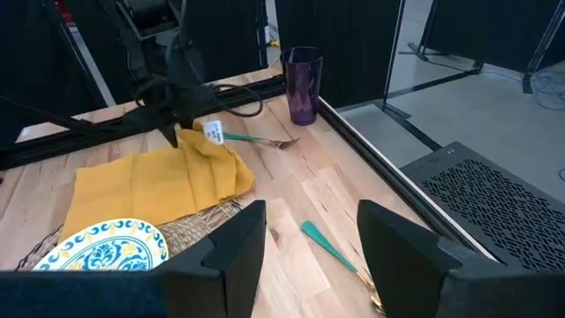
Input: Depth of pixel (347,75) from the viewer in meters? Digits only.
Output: 1.82
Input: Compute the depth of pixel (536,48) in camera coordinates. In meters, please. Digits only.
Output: 1.99
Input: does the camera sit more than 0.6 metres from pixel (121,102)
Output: Yes.
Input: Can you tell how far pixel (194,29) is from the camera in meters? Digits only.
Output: 1.33
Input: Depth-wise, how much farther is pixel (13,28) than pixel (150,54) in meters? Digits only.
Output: 0.54
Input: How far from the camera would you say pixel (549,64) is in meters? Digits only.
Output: 2.15
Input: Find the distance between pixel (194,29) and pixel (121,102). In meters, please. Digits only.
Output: 0.50
